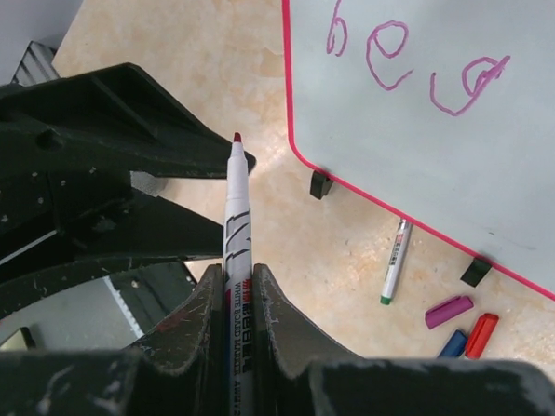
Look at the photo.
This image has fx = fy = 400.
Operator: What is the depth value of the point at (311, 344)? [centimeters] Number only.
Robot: 7.6
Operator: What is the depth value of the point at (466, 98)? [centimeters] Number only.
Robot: 24.1
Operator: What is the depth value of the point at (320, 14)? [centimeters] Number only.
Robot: 26.3
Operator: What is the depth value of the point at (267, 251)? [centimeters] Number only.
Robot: 44.1
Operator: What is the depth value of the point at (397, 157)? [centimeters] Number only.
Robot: 31.1
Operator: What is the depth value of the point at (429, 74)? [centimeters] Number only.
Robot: 24.5
